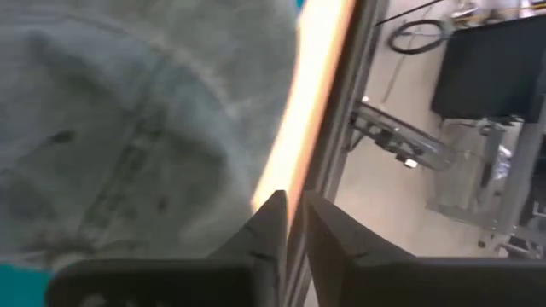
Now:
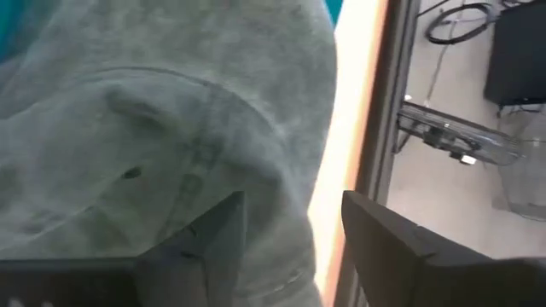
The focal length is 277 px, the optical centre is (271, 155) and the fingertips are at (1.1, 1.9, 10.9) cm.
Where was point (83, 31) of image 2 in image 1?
out of view
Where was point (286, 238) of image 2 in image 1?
[227, 220]
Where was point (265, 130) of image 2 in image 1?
[214, 105]
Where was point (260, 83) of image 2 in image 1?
[215, 57]
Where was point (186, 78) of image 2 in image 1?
[132, 40]
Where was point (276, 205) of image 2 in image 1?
[219, 183]
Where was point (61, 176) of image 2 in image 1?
out of view
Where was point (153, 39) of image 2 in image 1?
out of view
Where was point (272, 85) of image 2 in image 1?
[227, 62]
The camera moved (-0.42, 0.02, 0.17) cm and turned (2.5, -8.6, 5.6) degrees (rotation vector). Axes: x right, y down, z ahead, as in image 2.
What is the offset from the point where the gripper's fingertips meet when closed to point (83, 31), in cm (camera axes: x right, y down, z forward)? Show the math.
In image 1: out of view, so can't triangulate
Depth ~ 12.5 cm
Right of the camera ~ -8.6 cm
Down from the camera ~ -5.7 cm
From the fingertips = (right, down, depth) - fingertips = (-8.6, -5.7, 12.5) - (1.1, 1.9, 10.9) = (-9.7, -7.6, 1.6) cm
If I closed now, would that point be between the fingertips? no
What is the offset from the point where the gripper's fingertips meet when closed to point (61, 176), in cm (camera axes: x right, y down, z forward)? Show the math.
In image 1: out of view, so can't triangulate
Depth ~ 11.4 cm
Right of the camera ~ -8.8 cm
Down from the camera ~ 0.9 cm
From the fingertips = (right, down, depth) - fingertips = (-8.8, 0.9, 11.4) - (1.1, 1.9, 10.9) = (-9.9, -1.0, 0.5) cm
If I closed now, would that point be between the fingertips? no
